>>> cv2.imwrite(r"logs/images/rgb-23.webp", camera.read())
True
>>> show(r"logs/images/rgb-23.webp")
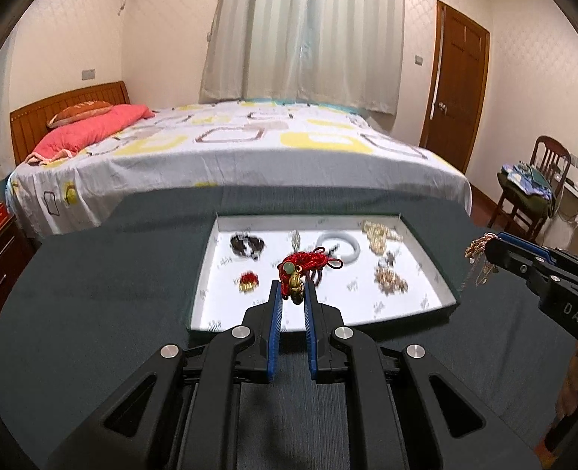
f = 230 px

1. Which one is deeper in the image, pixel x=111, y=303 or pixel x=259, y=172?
Pixel x=259, y=172.
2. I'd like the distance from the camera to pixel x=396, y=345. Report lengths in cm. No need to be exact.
~22 cm.
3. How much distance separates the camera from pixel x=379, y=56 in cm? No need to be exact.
~138 cm.
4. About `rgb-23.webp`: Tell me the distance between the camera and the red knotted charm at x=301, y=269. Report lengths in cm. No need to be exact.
~13 cm.
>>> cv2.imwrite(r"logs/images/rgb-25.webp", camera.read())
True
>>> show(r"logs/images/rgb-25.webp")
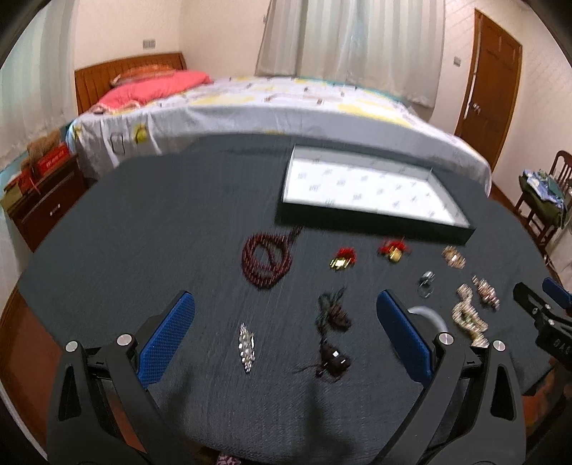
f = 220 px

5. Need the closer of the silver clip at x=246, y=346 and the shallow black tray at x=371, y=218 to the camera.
The silver clip.
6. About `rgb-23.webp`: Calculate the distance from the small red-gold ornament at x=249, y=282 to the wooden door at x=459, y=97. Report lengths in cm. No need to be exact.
~257 cm.
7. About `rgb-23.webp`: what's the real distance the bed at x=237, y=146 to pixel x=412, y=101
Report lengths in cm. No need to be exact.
~197 cm.
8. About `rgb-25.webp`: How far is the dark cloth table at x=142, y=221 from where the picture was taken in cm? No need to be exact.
~29 cm.
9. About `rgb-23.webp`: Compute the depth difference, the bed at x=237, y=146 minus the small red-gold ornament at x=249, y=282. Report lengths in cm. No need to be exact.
~27 cm.
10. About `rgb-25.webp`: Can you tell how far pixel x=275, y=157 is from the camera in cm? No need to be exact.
~47 cm.
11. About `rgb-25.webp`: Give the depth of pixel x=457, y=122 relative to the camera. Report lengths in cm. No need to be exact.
~156 cm.
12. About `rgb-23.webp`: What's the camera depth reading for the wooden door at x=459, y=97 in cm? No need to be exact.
~153 cm.
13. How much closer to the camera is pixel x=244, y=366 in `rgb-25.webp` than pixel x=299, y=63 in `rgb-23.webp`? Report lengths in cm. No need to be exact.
129 cm.
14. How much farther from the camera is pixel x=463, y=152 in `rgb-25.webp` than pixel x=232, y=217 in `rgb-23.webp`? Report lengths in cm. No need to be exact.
19 cm.
